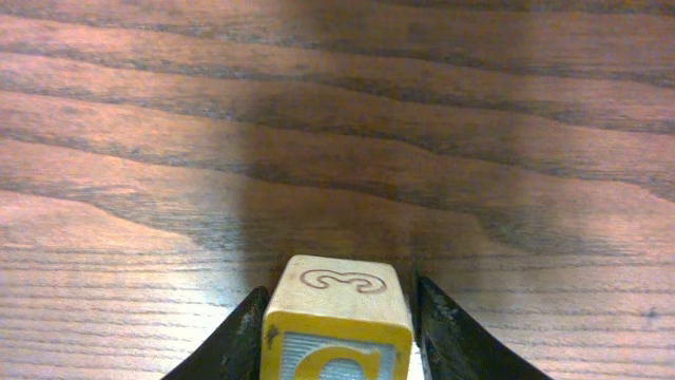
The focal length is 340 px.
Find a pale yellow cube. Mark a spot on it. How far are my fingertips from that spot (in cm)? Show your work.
Where the fingertips would meet: at (333, 314), depth ≈ 9.5 cm
Pale yellow cube: at (339, 325), depth ≈ 7.0 cm
Forward = object depth − fingertip depth = 7.0 − 9.5 = -2.5 cm
Right of the fingertips ≈ 0.1 cm
Down from the fingertips ≈ -0.7 cm
Total distance = √(forward² + right² + down²) = √((-2.5)² + 0.1² + (-0.7)²) = 2.6 cm
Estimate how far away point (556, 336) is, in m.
0.10
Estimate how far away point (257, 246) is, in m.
0.10
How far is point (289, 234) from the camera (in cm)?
9.5
